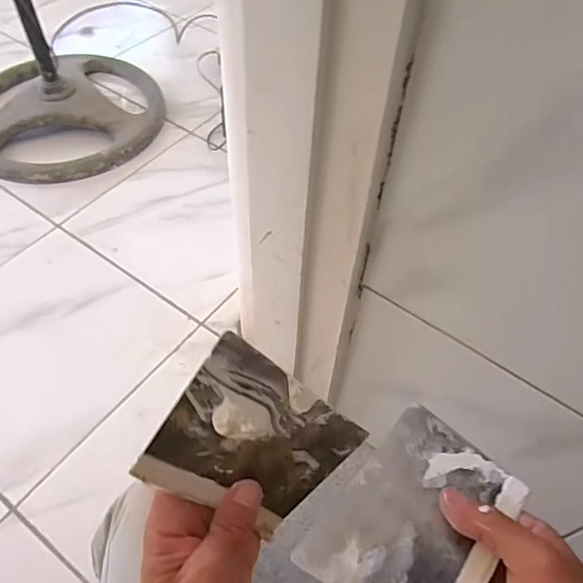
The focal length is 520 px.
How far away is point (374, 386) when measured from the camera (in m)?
0.738

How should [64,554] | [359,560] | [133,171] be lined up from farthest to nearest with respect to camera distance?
[133,171] → [64,554] → [359,560]

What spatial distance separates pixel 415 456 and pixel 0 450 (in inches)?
28.79

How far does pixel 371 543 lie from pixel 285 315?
0.387m

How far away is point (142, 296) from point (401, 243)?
23.86 inches

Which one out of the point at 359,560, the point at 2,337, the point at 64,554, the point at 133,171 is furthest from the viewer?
the point at 133,171

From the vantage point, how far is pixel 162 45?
5.197ft

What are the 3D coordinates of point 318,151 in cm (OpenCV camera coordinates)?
(2.4, -12.4, 46.5)

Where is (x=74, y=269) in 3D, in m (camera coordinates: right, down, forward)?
(-0.424, -0.042, 1.021)

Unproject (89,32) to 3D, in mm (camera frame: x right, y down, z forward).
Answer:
(-600, -770, 1555)

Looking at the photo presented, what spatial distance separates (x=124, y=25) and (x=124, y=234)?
0.849 metres

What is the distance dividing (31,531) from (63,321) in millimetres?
361

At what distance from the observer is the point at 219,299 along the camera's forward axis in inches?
39.53

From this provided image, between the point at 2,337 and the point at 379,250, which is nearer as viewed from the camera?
the point at 379,250

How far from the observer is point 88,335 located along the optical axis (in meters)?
0.934

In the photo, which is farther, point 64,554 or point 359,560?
point 64,554

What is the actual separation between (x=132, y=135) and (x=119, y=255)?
0.358 metres

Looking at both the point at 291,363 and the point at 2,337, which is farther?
the point at 2,337

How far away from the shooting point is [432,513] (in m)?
0.322

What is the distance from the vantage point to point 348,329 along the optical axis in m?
0.649

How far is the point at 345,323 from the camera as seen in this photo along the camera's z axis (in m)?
0.633

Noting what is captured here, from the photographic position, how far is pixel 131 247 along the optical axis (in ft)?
3.519

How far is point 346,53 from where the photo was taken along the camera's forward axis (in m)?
0.382
